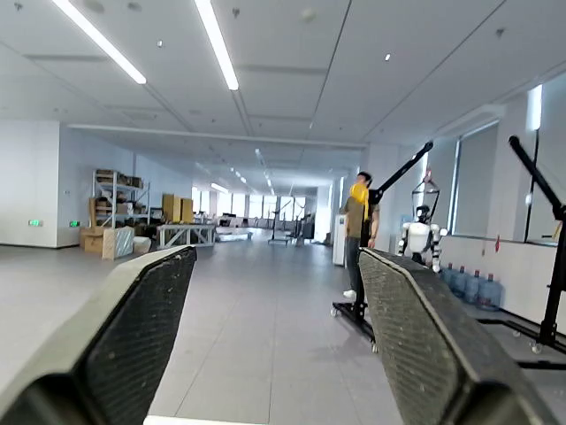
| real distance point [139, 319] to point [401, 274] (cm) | 6.5 |
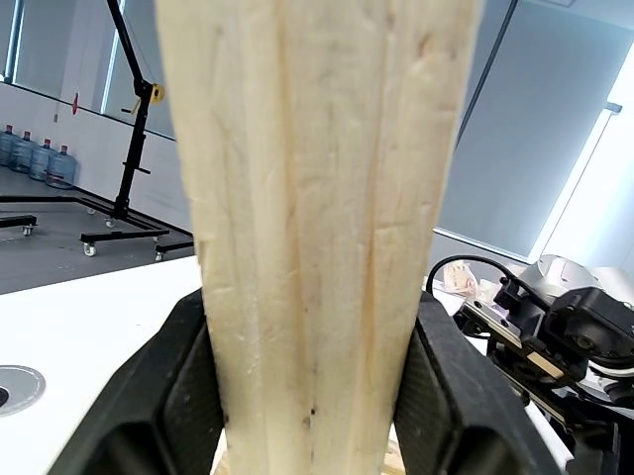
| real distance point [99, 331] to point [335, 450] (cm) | 35.0 |
